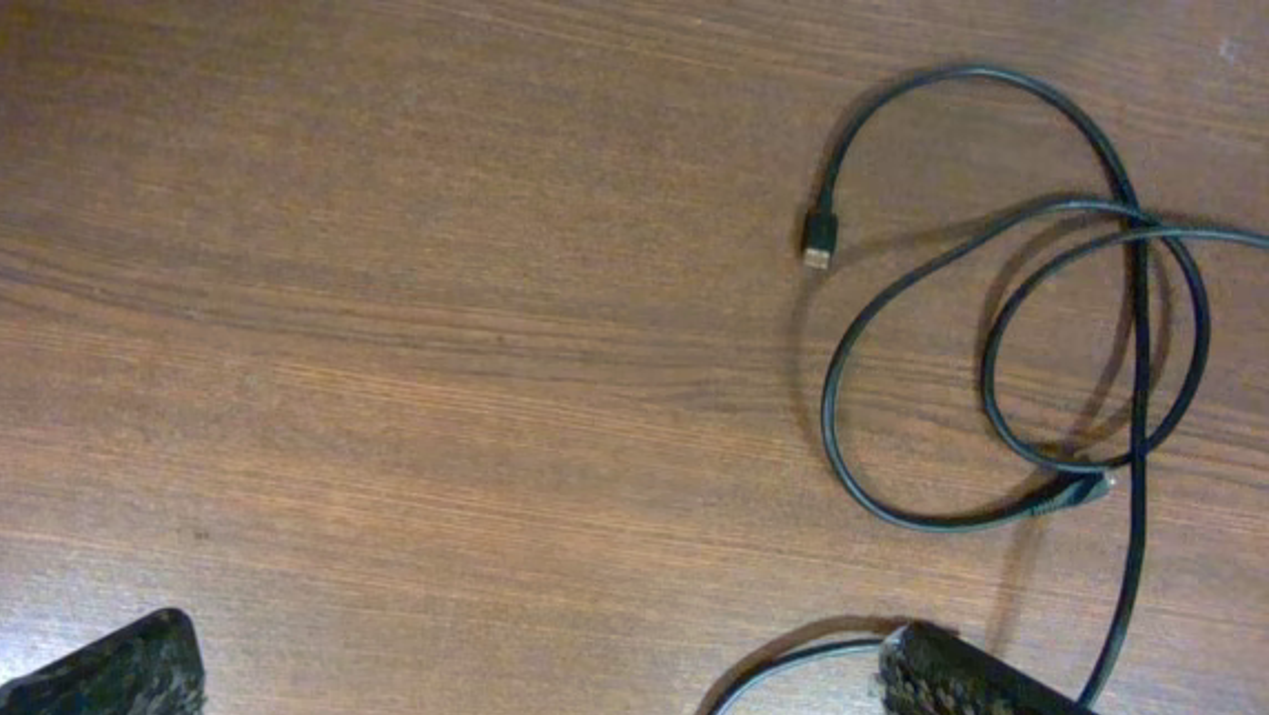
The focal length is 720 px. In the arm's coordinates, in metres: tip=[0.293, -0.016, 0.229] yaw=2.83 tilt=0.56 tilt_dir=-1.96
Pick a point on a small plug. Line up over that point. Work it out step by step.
Small plug: at (817, 236)
Where the gripper would land: (531, 524)
Gap right in the image ≈ 0.136 m
Gap up in the image ≈ 0.139 m
Image right, in the arm's axes = (cos(yaw), sin(yaw)) = (cos(2.83), sin(2.83)) = (-0.952, 0.307)
Image up, in the arm's axes = (-sin(yaw), cos(yaw)) = (-0.307, -0.952)
Move = gap right * image right + gap up * image up = 0.136 * (-0.952, 0.307) + 0.139 * (-0.307, -0.952) = (-0.172, -0.091) m
New position = tip + move = (0.293, -0.016) + (-0.172, -0.091) = (0.121, -0.107) m
Distance to move = sqrt((-0.172)^2 + (-0.091)^2) = 0.195 m
Lined up before the move (within 0.02 m)? 0.195 >= 0.02, so no
